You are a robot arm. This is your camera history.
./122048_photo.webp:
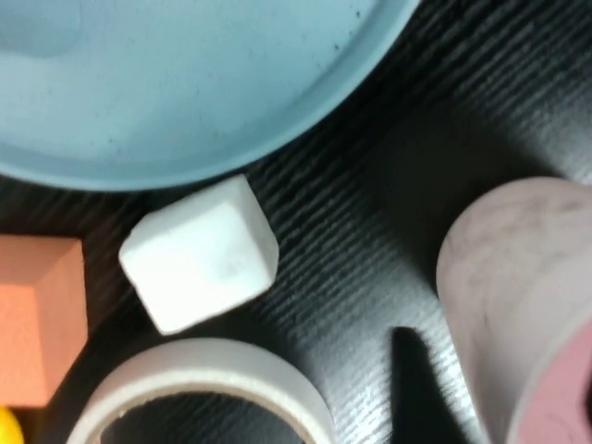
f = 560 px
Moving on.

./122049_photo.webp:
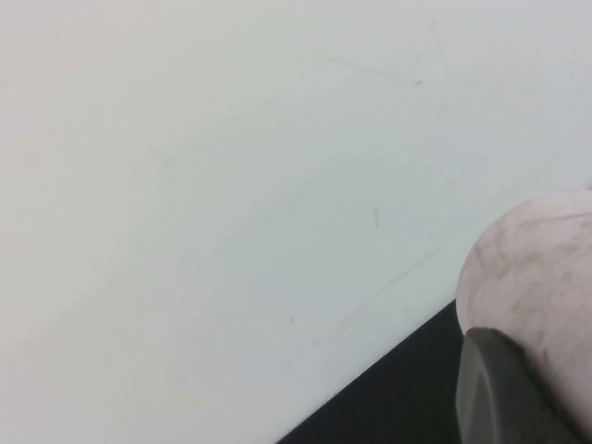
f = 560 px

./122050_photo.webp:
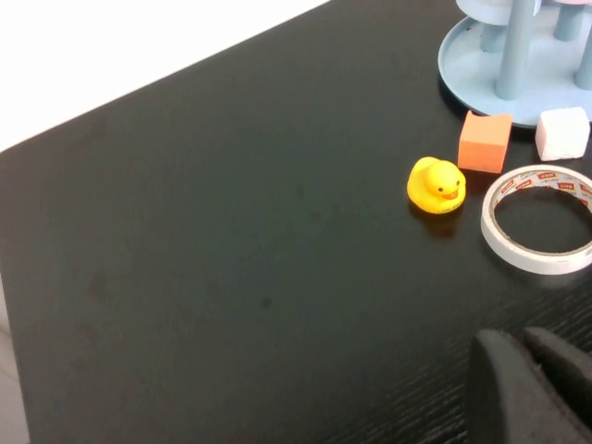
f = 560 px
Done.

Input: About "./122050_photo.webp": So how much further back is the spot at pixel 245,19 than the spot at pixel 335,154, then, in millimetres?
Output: 111
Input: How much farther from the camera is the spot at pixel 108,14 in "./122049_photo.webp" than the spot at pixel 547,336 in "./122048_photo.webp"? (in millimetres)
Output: 197
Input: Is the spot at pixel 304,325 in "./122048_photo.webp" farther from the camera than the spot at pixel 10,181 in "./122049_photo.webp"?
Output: No.
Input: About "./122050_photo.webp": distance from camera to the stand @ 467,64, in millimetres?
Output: 549
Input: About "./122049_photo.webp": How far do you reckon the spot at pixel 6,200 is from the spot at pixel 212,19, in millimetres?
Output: 149
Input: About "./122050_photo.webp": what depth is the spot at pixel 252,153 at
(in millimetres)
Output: 532
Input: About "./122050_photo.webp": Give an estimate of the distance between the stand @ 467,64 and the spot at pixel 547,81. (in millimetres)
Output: 75
